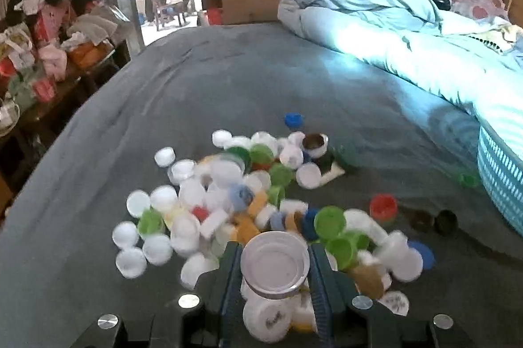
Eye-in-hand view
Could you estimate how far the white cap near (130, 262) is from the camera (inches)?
About 9.7 inches.
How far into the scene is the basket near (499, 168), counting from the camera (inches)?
About 10.6 inches.
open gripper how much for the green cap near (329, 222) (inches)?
About 1.2 inches.
